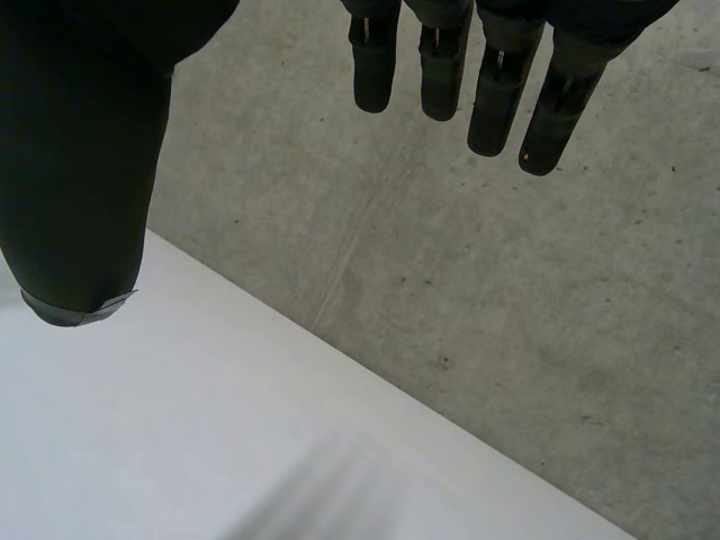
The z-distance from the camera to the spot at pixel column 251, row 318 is 26.7 inches.
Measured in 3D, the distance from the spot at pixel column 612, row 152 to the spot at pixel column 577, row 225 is 4.0 inches.
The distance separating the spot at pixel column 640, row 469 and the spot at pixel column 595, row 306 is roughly 8.8 inches.
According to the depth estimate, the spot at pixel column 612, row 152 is 22.6 inches from the camera.
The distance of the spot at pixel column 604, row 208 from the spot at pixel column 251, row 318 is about 20.5 inches.
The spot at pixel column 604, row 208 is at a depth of 22.9 inches.
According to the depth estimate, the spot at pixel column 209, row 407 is 17.3 inches from the camera.
